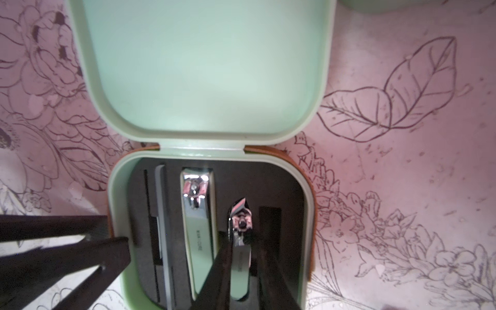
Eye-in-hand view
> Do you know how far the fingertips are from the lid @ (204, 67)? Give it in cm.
approximately 8.9 cm
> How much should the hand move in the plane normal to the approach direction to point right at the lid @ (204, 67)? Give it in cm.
1.8 cm left, then 8.4 cm up
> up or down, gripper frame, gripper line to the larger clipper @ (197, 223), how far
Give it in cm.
1.4 cm up
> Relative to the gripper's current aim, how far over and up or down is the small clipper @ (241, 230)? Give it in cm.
0.2 cm left, then 1.1 cm up
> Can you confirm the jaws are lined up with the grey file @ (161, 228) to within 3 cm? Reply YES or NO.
NO
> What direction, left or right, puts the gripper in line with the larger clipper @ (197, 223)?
left
